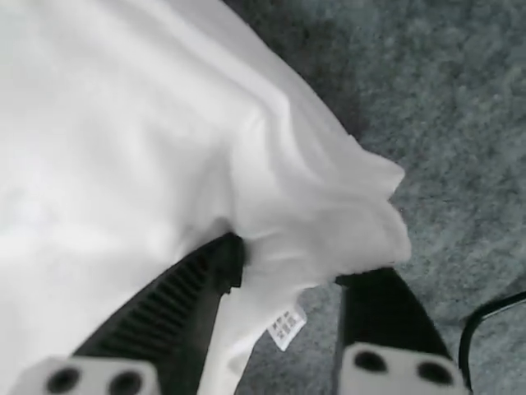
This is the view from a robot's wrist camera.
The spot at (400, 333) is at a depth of 0.087m.
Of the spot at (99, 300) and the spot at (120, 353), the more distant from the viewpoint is the spot at (99, 300).
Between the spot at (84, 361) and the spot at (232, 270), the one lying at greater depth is the spot at (232, 270).
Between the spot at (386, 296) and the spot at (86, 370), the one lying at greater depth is the spot at (386, 296).
